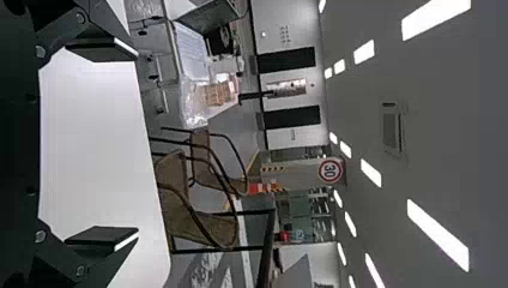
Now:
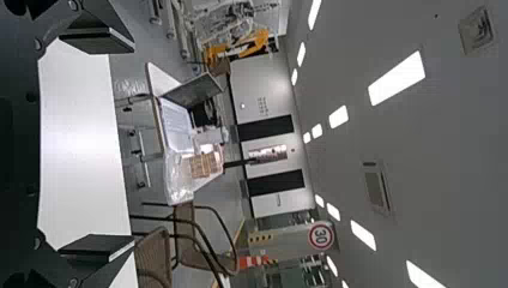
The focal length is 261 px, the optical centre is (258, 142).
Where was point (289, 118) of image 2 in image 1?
[312, 50]
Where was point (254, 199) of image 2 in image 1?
[269, 132]
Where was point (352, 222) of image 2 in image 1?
[362, 161]
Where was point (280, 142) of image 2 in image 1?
[300, 76]
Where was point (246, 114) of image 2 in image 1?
[266, 44]
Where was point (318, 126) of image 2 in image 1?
[341, 61]
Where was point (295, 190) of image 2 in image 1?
[310, 126]
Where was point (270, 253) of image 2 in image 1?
[280, 182]
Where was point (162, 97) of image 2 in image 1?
[176, 21]
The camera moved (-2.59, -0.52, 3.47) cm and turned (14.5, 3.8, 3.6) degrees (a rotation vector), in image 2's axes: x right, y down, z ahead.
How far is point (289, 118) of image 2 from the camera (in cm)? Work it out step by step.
Match in image 1: (312, 50)
Lens distortion: small
With the camera's turn undone = (312, 50) rotated by (-14.5, -3.8, -3.6) degrees = (288, 118)
Parallax in x = 288 - 289 = -1 px, too small to triangulate
Depth by eye ≈ 922.0 cm
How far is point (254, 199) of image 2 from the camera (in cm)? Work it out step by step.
Match in image 1: (269, 132)
Lens distortion: small
With the camera's turn undone = (269, 132) rotated by (-14.5, -3.8, -3.6) degrees = (253, 199)
Parallax in x = 253 - 254 = -1 px, too small to triangulate
Depth by eye ≈ 945.3 cm
